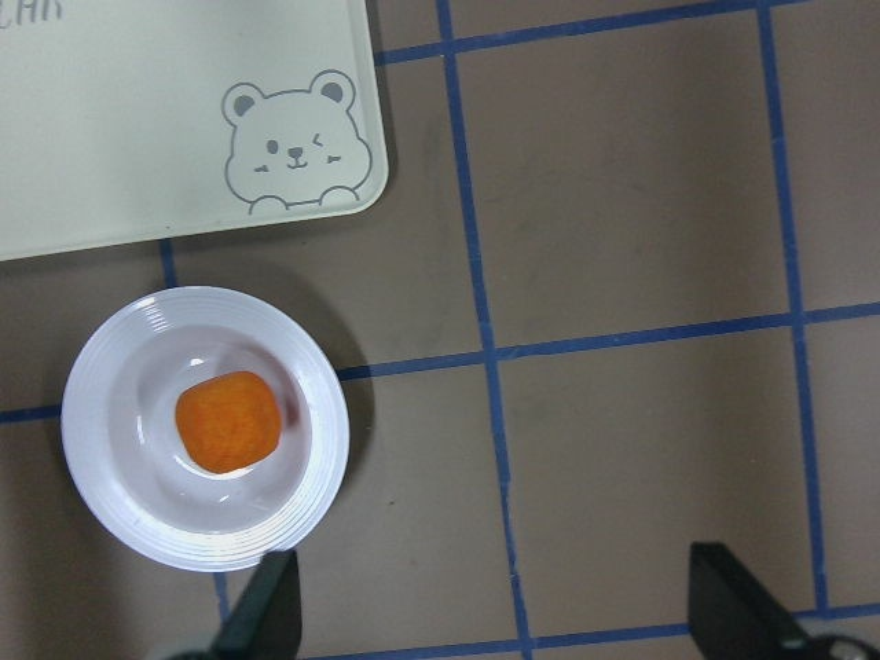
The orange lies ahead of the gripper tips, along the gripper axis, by 282 mm.
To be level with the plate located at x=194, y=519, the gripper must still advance 330 mm.
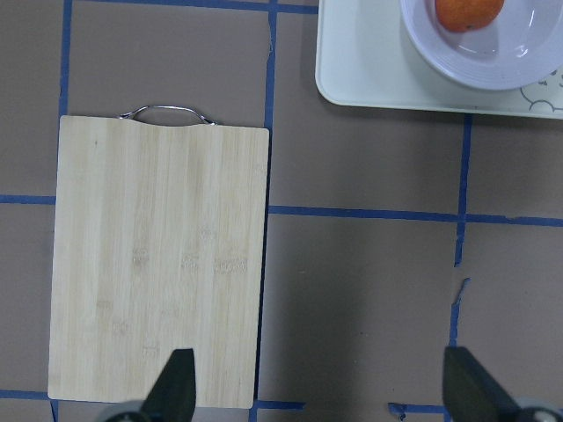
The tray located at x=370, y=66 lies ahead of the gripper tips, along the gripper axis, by 345 mm.
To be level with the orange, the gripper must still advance 318 mm.
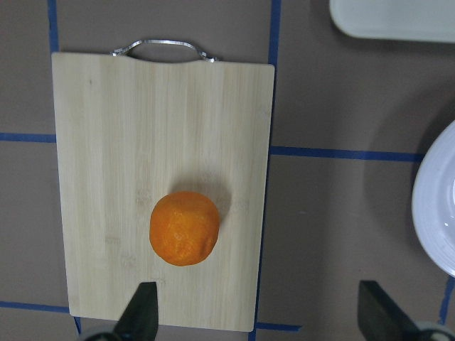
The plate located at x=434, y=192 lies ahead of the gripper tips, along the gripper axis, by 196 mm.
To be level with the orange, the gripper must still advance 160 mm.
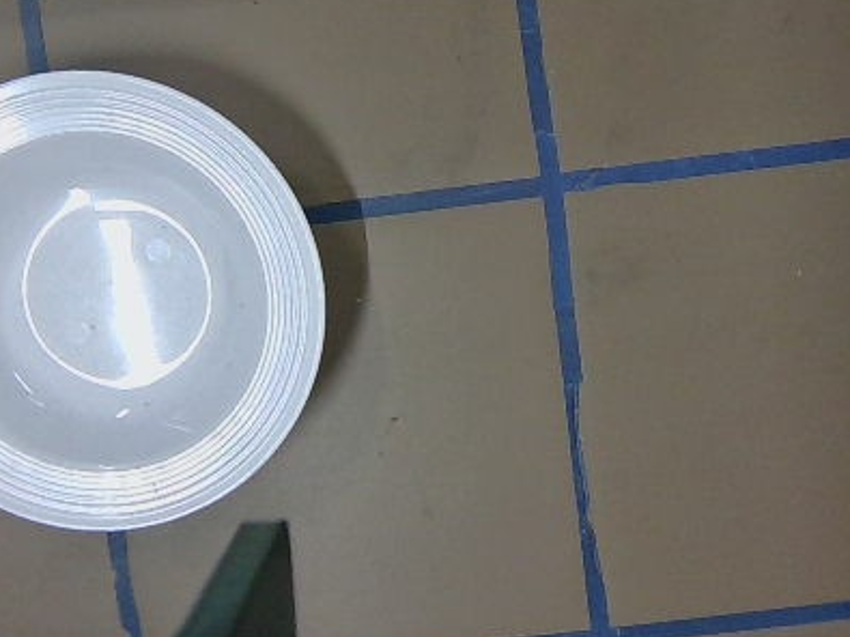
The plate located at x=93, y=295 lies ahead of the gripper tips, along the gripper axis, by 335 mm.
